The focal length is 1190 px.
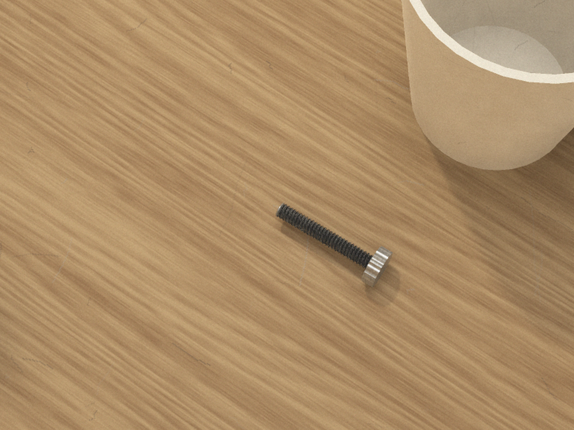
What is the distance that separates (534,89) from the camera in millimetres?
356

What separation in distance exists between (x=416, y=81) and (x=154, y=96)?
105 mm

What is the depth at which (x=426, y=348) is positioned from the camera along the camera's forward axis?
0.422 meters

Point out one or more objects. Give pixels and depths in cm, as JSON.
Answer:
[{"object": "bolt", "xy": [339, 244], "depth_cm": 42.6}]

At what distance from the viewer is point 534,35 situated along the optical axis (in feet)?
1.508

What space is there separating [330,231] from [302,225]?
0.41 inches

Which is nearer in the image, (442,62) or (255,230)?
(442,62)

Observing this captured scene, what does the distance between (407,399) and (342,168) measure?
90mm

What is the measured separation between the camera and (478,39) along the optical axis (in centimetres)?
46.1

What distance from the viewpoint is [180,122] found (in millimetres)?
453

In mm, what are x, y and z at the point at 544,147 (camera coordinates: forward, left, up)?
(428, -93, 24)

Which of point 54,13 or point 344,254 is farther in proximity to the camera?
point 54,13

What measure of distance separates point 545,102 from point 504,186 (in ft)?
0.261

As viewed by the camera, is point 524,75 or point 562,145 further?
point 562,145

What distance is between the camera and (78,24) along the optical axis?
468mm

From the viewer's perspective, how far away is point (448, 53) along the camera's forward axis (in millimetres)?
359

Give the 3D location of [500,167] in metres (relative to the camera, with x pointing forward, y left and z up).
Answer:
(0.442, -0.079, 0.018)

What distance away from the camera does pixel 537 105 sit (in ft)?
1.216
